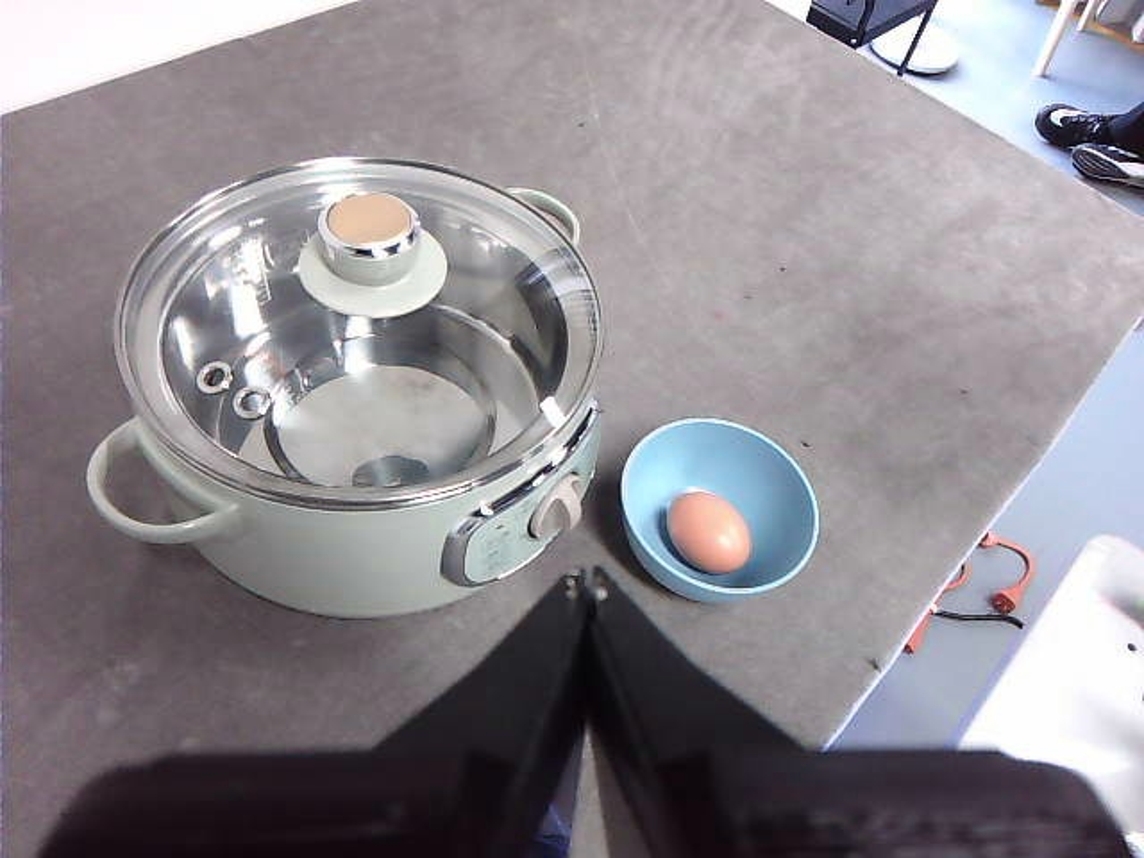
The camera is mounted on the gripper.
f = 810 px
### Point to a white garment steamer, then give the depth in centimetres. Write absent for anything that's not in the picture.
absent

